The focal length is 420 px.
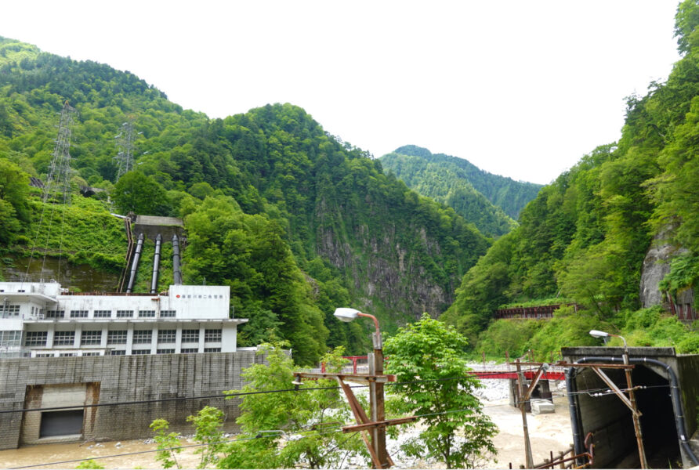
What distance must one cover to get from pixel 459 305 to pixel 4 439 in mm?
67369

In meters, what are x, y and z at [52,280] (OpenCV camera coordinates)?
(-29.93, 4.61, 42.28)

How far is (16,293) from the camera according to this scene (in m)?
33.6

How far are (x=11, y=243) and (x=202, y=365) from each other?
2820 centimetres

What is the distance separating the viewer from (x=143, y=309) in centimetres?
3919

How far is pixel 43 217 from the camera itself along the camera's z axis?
165 feet

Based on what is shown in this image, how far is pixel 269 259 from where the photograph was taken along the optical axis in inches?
2156

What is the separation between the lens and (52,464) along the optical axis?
23391 millimetres

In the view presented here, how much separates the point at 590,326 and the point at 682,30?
29.9 metres

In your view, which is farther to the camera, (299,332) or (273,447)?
(299,332)

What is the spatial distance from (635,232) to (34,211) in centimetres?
6398

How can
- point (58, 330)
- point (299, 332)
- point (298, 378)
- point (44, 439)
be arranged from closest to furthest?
point (298, 378), point (44, 439), point (58, 330), point (299, 332)

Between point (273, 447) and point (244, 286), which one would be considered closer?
point (273, 447)

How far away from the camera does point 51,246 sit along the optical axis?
154 feet

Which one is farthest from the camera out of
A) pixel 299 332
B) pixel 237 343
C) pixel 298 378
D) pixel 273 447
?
pixel 299 332

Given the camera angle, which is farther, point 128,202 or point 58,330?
point 128,202

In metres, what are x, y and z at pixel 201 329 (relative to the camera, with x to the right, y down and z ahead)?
(-14.05, 8.98, 39.97)

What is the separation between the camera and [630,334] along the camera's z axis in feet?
101

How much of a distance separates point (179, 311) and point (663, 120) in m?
45.0

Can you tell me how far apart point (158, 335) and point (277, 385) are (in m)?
27.7

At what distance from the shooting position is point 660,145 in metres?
34.3

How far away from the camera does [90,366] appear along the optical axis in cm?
3058

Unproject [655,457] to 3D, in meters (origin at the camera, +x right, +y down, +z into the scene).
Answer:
(14.55, 10.60, 19.97)
